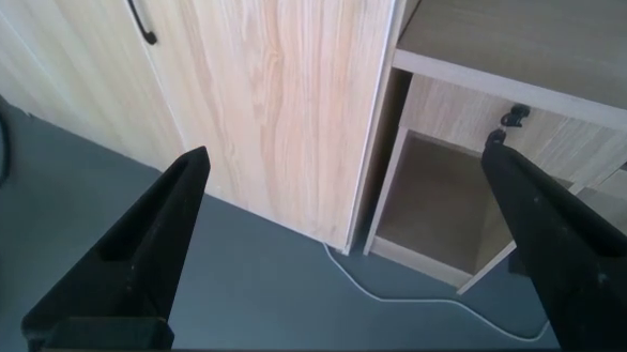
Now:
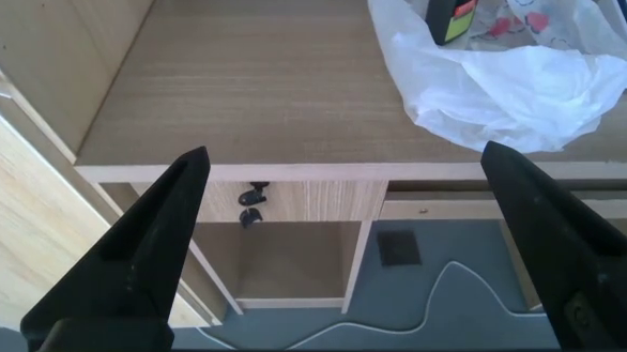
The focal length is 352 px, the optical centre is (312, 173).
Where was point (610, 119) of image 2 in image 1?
out of view
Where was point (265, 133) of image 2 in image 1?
[550, 70]
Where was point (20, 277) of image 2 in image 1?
[259, 139]
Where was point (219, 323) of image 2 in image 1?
[347, 253]
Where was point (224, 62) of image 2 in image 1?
[509, 12]
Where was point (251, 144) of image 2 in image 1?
[538, 75]
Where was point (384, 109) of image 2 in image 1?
out of view
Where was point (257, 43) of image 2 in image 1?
[538, 5]
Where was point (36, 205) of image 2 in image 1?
[339, 75]
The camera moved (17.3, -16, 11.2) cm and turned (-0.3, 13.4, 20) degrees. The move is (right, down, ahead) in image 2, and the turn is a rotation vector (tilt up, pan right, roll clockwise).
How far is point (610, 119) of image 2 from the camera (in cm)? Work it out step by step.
Same point in image 1: out of view, so can't triangulate
Depth by eye ≈ 38.3 cm
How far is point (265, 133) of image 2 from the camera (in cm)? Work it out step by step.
Same point in image 1: (550, 70)
Lens distortion: small
With the camera's turn undone = (550, 70) rotated by (0.3, -13.4, -20) degrees = (404, 24)
Shift in x = 404 − 265 = 139 px
Pixels from centre = 404 − 312 = 92 px
Depth = (focal length × move right − pixels from centre × move ahead) ÷ shift = (352 × 17.3 − 92 × 11.2) ÷ 139 = (6089.6 − 1030.4) ÷ 139 = 5059.2 ÷ 139 = 36.4 cm
